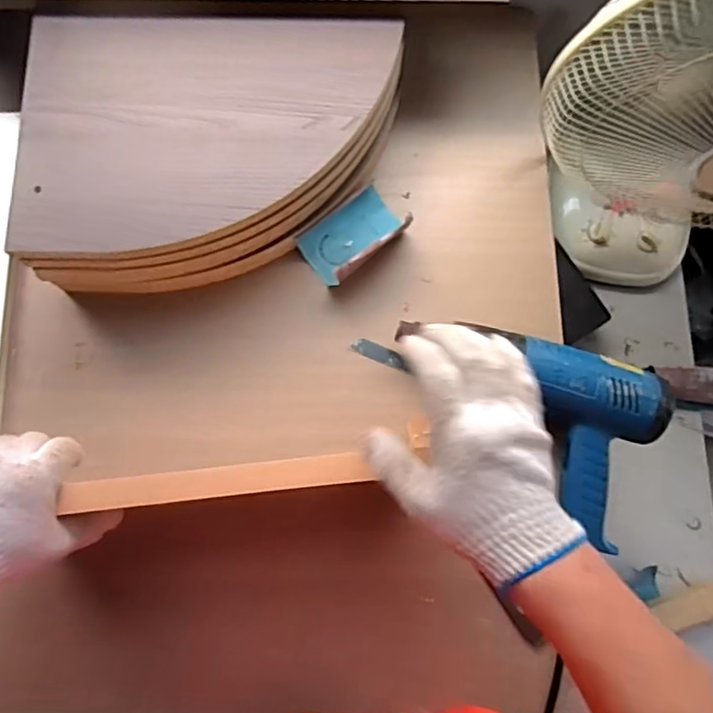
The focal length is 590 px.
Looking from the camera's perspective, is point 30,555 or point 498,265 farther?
point 498,265

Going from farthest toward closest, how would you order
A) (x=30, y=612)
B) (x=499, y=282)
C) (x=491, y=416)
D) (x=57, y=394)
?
(x=499, y=282), (x=57, y=394), (x=30, y=612), (x=491, y=416)

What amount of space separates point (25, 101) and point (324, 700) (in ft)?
2.166

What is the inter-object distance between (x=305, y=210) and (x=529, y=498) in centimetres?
36.2

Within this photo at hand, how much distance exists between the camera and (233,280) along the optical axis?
25.80 inches

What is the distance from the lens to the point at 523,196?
0.693m

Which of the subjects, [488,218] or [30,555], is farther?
[488,218]

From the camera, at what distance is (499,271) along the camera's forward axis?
67.6 cm

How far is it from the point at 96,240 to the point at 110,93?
0.153 metres

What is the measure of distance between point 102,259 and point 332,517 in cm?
33.9

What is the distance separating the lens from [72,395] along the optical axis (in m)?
0.603

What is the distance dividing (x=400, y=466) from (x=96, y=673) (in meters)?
0.399

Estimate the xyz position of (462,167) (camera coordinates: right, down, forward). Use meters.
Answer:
(0.121, -0.222, 0.696)

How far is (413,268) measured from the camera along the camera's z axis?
2.181 feet

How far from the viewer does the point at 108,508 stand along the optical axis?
0.451m

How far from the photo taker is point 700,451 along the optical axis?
0.842 m

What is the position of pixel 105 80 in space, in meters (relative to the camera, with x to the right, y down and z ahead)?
(-0.249, -0.272, 0.565)

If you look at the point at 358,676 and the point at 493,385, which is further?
the point at 358,676

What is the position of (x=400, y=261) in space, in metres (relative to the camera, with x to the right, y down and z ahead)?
(0.047, -0.107, 0.665)

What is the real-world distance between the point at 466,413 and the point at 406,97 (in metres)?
0.469

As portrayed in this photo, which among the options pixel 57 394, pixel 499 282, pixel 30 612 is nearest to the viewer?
pixel 30 612

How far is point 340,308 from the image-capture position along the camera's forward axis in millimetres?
650

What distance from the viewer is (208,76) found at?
22.80 inches
